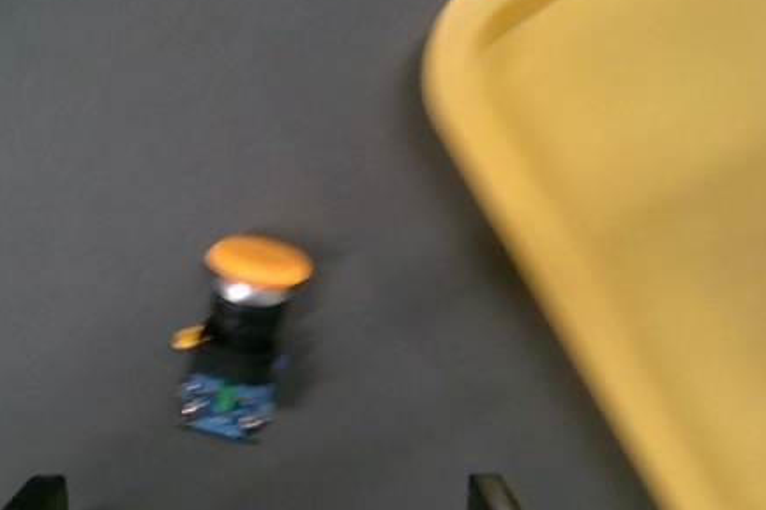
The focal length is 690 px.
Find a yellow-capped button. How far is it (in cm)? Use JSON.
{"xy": [256, 260], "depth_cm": 26.2}
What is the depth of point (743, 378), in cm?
28.9
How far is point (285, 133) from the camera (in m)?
0.273
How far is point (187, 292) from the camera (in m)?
0.290
